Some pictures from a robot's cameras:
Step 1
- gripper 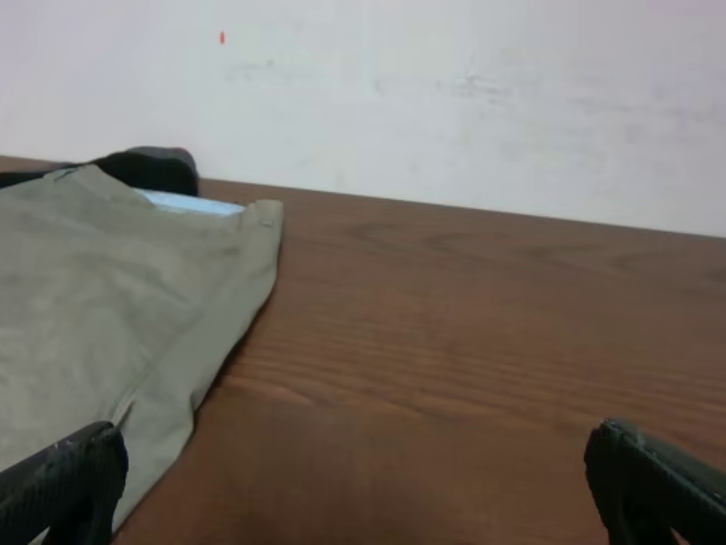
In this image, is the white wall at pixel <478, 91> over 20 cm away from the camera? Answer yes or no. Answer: yes
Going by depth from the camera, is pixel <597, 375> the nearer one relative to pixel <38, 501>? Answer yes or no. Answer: no
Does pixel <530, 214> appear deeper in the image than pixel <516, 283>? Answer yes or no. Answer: yes
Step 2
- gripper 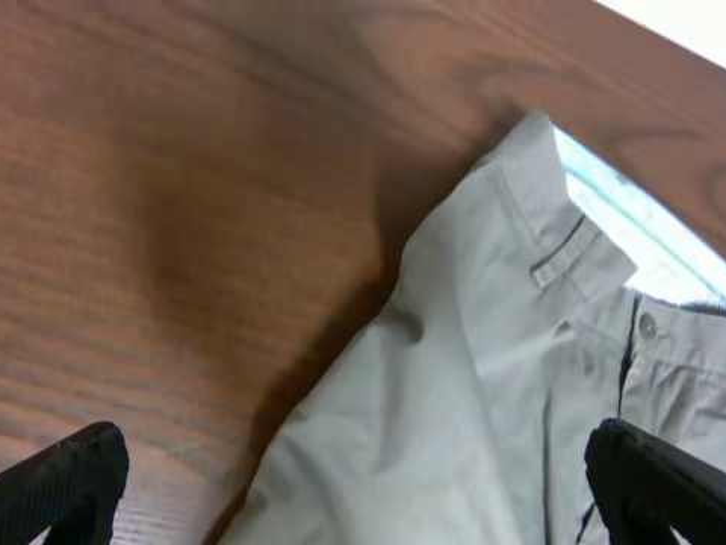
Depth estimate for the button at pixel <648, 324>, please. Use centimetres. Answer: 30.6
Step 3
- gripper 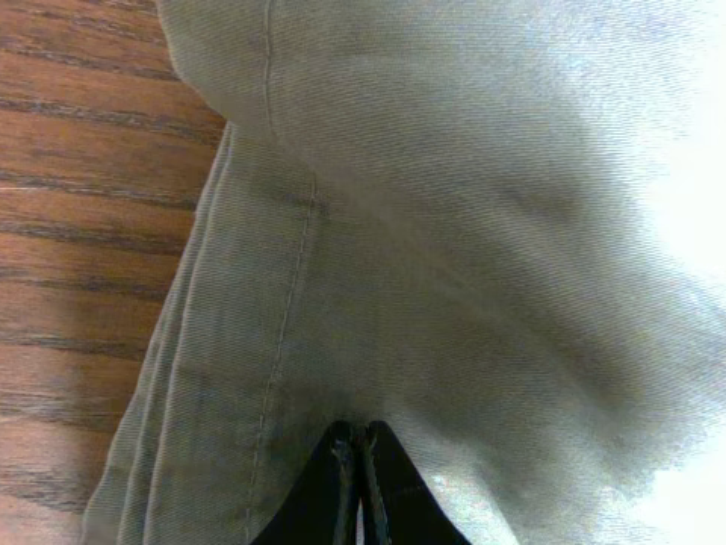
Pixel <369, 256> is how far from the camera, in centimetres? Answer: 9.9
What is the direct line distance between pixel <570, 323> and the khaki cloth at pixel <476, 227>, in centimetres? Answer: 3.0
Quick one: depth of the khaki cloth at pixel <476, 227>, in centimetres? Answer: 9.8
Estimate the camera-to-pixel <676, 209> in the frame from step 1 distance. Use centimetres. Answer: 59.9
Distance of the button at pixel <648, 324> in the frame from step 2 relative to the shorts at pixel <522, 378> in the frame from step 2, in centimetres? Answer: 10.3
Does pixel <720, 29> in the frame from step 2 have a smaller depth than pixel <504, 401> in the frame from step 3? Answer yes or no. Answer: no
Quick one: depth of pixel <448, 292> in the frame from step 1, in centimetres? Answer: 44.8
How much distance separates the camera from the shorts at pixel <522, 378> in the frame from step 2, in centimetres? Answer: 26.6
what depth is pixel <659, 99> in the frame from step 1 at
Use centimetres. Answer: 53.4
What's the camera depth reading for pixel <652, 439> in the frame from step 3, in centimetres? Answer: 10.9
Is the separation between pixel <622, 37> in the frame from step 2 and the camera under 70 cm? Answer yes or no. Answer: yes
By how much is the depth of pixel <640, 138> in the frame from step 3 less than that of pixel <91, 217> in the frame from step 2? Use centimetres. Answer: 11.8
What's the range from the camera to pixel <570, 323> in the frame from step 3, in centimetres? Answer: 10.4
